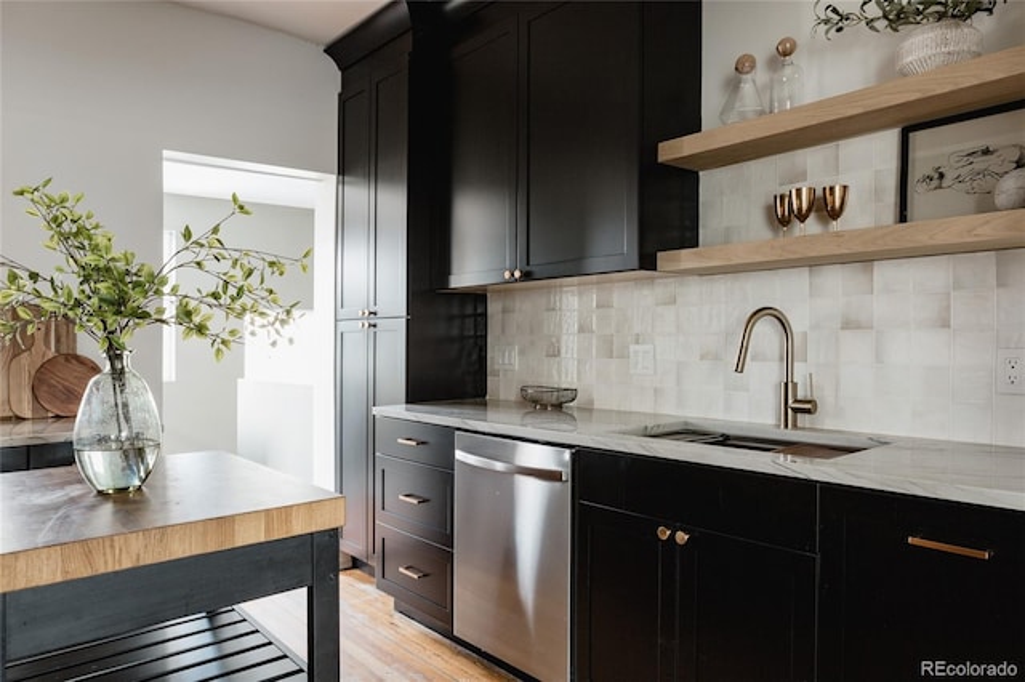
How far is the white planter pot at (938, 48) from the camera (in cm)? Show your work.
Edge pixels: (896, 58), (980, 33)
Actual size ≈ 23.3 cm
Apparent size = √((980 − 896)² + (58 − 33)²) = 88 px
Focal length ≈ 670 px
Distance from the camera = focal length × actual size ÷ apparent size = 670 × 23.3 ÷ 88 = 177.4 cm
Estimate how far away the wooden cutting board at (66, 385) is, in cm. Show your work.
Edge pixels: (83, 355), (49, 414)
Actual size ≈ 29.0 cm
Apparent size = √((83 − 49)² + (414 − 355)²) = 68 px
Distance from the camera = focal length × actual size ÷ apparent size = 670 × 29.0 ÷ 68 = 285.7 cm
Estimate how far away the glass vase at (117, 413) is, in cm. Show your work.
Edge pixels: (117, 349), (117, 492)
Actual size ≈ 28.7 cm
Apparent size = 492 − 349 = 143 px
Distance from the camera = focal length × actual size ÷ apparent size = 670 × 28.7 ÷ 143 = 134.5 cm
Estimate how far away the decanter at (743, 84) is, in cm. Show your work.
Edge pixels: (742, 53), (742, 121)
Actual size ≈ 23.0 cm
Apparent size = 121 − 53 = 68 px
Distance from the camera = focal length × actual size ÷ apparent size = 670 × 23.0 ÷ 68 = 226.6 cm
